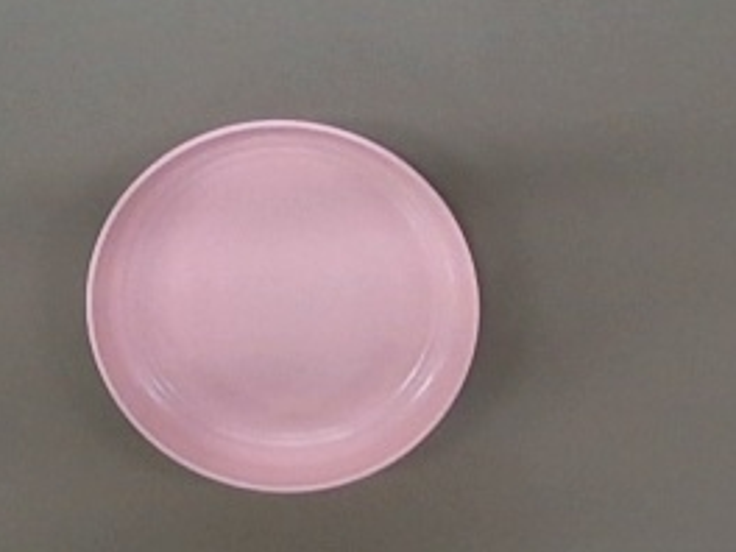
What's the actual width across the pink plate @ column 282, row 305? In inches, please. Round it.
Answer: About 8in.
